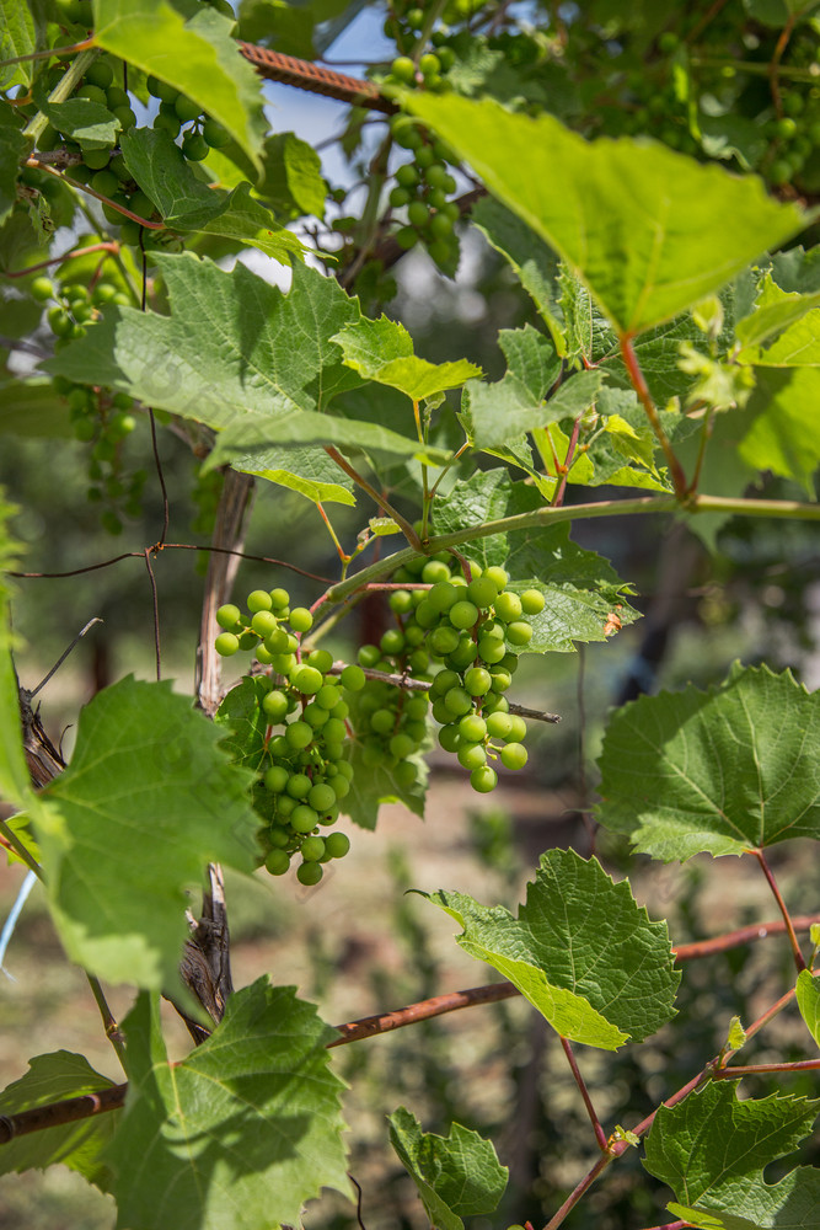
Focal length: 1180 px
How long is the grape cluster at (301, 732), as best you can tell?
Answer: approximately 11.7 centimeters
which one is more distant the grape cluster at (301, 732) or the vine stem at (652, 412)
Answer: the grape cluster
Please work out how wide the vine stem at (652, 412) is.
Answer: approximately 0.3 centimeters
